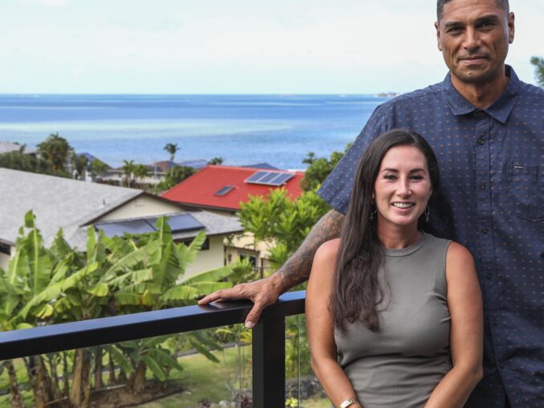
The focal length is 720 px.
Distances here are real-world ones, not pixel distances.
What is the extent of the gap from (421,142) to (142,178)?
65.2 meters

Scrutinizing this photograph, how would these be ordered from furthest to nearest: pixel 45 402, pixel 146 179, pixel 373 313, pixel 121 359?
pixel 146 179, pixel 45 402, pixel 121 359, pixel 373 313

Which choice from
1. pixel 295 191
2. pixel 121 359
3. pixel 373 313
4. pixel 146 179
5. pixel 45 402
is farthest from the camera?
pixel 146 179

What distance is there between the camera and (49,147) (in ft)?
207

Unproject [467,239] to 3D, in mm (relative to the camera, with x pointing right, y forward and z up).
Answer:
(458, 1688, -83)

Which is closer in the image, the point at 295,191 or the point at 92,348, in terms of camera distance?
the point at 92,348

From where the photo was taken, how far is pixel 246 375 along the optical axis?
5.93 ft

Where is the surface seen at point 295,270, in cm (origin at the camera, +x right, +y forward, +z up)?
(6, 172, -16)

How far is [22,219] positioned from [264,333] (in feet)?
108

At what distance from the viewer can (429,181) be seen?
5.18ft

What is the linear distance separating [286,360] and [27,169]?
6122cm

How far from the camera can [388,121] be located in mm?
1708

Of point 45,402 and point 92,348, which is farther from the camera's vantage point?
point 45,402

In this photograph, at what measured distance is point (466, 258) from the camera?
5.16ft

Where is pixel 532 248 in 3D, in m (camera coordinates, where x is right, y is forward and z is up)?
(0.60, 1.66, -0.10)

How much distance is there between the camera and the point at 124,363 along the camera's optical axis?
1.88m

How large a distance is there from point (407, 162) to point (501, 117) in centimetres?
29

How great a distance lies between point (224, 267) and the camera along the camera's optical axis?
688 cm

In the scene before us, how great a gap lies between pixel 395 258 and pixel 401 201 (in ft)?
0.44

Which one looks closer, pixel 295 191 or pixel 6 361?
pixel 6 361

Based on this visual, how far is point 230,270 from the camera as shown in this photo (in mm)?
6626

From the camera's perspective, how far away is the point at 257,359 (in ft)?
5.82

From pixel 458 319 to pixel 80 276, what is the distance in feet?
16.3
